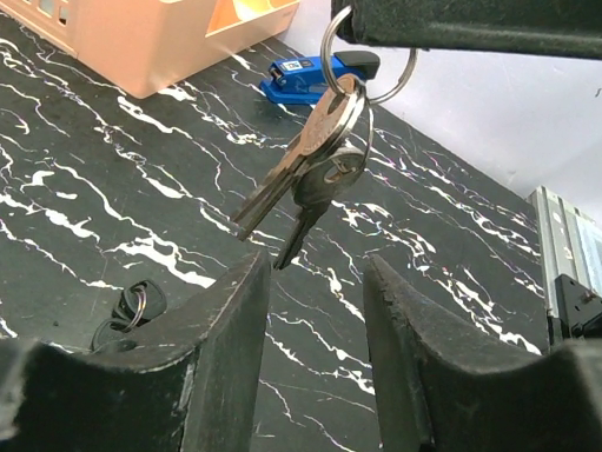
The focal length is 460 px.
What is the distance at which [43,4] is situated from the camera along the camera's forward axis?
0.377m

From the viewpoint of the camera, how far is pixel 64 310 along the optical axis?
0.800ft

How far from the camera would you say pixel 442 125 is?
2.072ft

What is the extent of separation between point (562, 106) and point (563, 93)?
0.017m

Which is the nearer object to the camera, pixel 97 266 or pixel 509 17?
pixel 509 17

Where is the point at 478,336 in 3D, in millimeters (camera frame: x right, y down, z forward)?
(32, 20, 83)

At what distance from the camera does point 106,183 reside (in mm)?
313

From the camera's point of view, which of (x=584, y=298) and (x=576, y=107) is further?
(x=576, y=107)

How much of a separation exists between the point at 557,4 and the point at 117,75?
373 mm

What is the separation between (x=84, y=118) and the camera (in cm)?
34.4

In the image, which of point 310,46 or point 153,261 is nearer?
point 153,261

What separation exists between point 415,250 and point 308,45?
0.364 m

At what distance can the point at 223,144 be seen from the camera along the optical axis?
396mm

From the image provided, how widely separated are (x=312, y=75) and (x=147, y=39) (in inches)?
7.41

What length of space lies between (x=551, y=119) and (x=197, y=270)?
515 millimetres

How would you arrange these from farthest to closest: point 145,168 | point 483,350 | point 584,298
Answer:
1. point 584,298
2. point 145,168
3. point 483,350

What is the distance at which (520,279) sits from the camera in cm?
46.0

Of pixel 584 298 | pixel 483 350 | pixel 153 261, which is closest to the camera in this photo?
pixel 483 350

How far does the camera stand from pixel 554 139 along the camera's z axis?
23.49 inches

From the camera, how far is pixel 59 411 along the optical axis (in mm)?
42

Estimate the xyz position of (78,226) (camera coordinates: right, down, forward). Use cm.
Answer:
(-13.3, 0.0, 28.1)

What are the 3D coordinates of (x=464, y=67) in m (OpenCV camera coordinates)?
(0.213, -0.206, 0.583)

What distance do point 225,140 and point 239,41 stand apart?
0.562 ft
